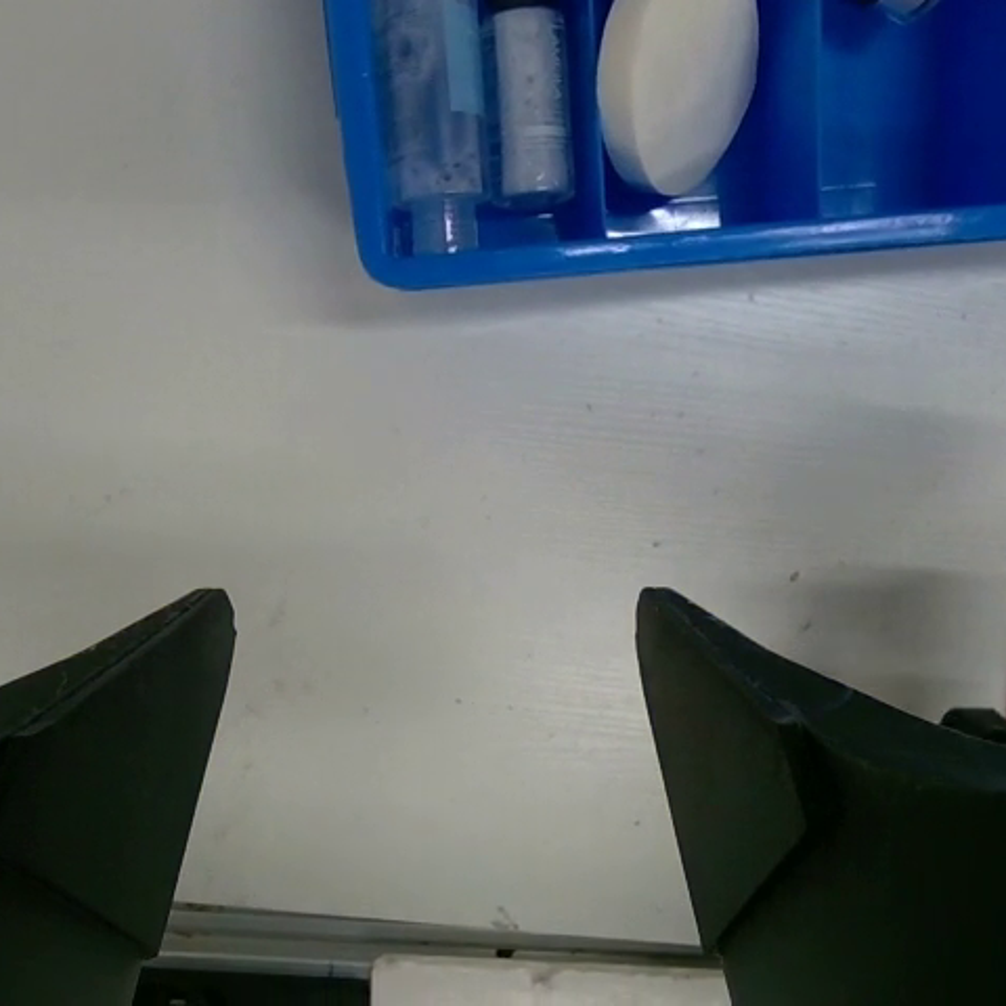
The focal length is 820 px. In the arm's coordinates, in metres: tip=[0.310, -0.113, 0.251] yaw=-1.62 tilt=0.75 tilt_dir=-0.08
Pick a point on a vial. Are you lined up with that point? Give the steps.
Vial: pixel (541, 114)
Spot straight below the gripper: (435, 477)
Error right in the picture ≈ 0.045 m
Error up in the picture ≈ 0.147 m
Picture right, in the arm's axes = (cos(yaw), sin(yaw)) = (cos(-1.62), sin(-1.62)) = (-0.049, -0.999)
Picture up, in the arm's axes = (-sin(yaw), cos(yaw)) = (0.999, -0.049)
Move = error right × picture right + error up × picture up = 0.045 × (-0.049, -0.999) + 0.147 × (0.999, -0.049) = (0.145, -0.052) m
Goal = tip + move = (0.310, -0.113) + (0.145, -0.052) = (0.455, -0.165) m
Distance to move = √(0.145² + (-0.052)²) = 0.154 m
Lined up (within 0.02 m)? 0.154 ≥ 0.02, so no
